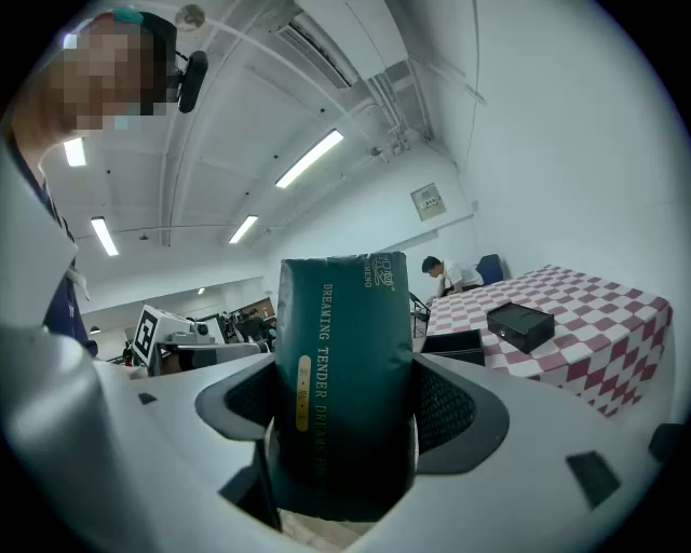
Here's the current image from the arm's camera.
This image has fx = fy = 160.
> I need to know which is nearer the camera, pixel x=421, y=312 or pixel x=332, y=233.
pixel x=421, y=312
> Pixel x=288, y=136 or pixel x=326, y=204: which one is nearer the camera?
pixel x=288, y=136
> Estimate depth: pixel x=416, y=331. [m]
2.36
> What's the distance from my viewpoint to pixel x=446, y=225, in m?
2.45
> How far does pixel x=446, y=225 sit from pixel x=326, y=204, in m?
2.50
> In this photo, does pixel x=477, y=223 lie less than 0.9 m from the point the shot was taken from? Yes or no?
No
